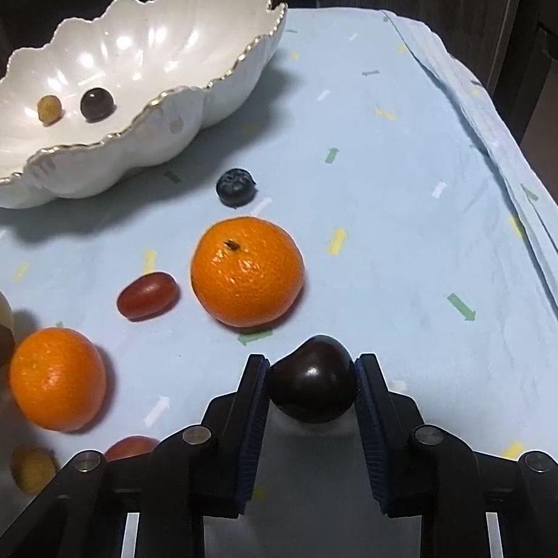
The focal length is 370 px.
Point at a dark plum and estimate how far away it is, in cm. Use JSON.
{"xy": [313, 387], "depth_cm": 10.5}
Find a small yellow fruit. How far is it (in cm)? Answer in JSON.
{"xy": [32, 468], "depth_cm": 10.2}
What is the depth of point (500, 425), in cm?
12.4
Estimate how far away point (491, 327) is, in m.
0.147
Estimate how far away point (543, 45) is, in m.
0.423
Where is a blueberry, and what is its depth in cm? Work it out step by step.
Location: (235, 187)
Edges: (218, 196), (253, 179)
Size in pixels = √((253 - 218)² + (196 - 179)²) = 39 px
True size ≈ 2.0 cm
Depth = focal length · true size / size in pixels = 370 · 2.0 / 39 = 19.0 cm
